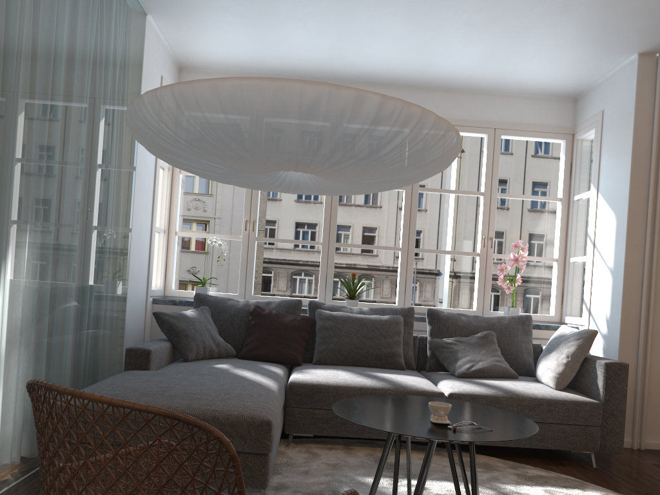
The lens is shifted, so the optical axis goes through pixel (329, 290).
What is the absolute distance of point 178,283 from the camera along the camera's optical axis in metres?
62.1

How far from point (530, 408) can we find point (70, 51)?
319cm

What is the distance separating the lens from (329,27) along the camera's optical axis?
3.95 metres

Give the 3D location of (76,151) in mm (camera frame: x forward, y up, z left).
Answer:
(2969, 725, 1321)

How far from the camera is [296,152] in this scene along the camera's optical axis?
2.12 metres

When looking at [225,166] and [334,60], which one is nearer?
[225,166]

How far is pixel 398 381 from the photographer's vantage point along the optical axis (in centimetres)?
355

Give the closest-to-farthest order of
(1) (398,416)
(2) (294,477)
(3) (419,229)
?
(1) (398,416), (2) (294,477), (3) (419,229)

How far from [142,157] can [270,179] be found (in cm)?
181

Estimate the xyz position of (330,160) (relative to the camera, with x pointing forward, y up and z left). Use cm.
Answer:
(219, 50, 0)

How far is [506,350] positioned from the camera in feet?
13.8

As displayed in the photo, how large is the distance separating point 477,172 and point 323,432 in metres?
53.8

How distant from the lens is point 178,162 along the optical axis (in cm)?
249

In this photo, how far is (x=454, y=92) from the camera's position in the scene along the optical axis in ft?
16.3

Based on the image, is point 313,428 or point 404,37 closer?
point 313,428

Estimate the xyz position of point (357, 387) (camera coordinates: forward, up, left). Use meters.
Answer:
(3.42, -0.58, -0.16)

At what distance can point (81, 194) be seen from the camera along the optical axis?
10.1ft

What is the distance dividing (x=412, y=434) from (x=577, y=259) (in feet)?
11.0

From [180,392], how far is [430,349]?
214 cm

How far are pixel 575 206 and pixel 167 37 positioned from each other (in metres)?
15.2

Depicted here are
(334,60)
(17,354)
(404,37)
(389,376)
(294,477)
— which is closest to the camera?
(17,354)

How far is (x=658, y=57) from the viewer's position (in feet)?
13.2

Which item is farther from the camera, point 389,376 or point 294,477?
point 389,376
